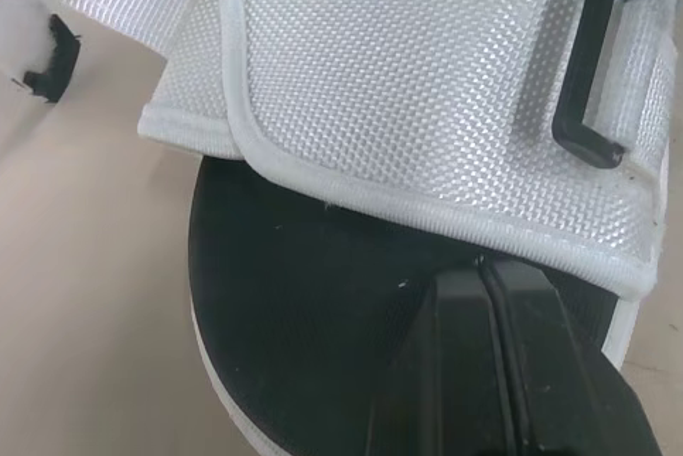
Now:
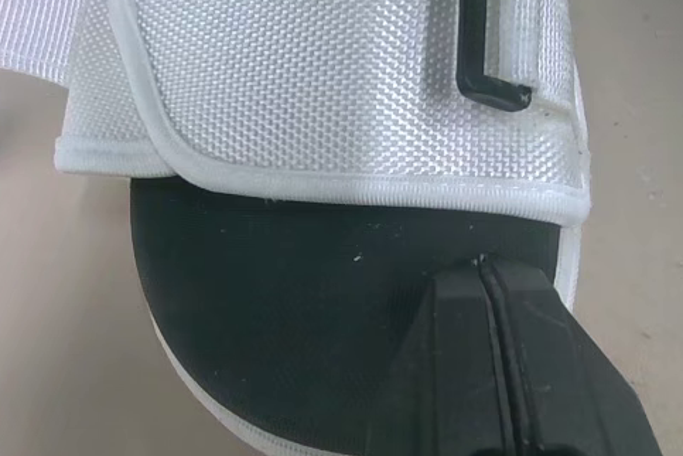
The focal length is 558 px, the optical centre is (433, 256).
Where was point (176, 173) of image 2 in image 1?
[243, 157]
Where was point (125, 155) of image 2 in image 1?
[202, 131]
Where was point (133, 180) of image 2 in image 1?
[205, 158]
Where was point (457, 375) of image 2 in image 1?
on the gripper
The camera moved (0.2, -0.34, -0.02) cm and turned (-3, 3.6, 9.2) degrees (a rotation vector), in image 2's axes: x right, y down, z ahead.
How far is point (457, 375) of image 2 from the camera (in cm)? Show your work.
Match in image 1: it moves with the camera, so can't triangulate
Depth ~ 6.2 cm
